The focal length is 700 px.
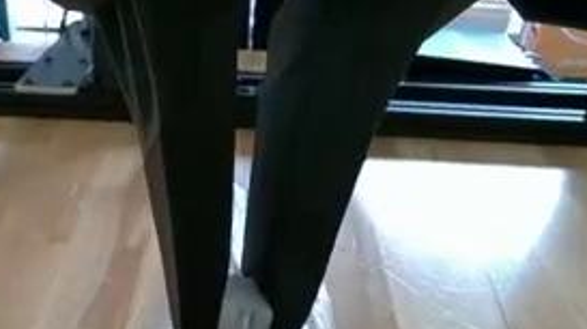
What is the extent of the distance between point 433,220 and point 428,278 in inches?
2.45

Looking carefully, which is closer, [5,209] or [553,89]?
[5,209]

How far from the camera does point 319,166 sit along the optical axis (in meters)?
0.118

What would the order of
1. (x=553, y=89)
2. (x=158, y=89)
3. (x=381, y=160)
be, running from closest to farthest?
(x=158, y=89)
(x=381, y=160)
(x=553, y=89)

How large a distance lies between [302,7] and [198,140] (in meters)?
0.029

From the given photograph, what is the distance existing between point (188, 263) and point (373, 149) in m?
0.424

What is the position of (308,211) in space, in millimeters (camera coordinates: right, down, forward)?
(2, 8, 117)

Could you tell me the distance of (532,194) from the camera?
0.487 metres

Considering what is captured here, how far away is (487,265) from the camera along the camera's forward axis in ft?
1.332

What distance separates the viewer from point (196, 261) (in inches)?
4.37

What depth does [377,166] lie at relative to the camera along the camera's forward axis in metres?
0.504

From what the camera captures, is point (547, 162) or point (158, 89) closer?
point (158, 89)

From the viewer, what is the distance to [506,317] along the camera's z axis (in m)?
0.365

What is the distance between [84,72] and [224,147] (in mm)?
474

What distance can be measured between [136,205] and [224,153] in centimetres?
32.8

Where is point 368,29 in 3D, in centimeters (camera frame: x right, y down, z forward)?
(1.1, -2.1, 12.0)

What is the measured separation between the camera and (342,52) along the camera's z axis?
0.390 feet

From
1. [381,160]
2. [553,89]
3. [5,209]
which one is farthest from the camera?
[553,89]

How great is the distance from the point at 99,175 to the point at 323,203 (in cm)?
36.5

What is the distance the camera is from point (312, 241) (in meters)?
0.116

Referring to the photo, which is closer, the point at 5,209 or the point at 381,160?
the point at 5,209

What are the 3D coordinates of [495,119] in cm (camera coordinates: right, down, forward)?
(14.2, -3.0, 54.9)

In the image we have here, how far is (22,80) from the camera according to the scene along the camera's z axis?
53.8 cm
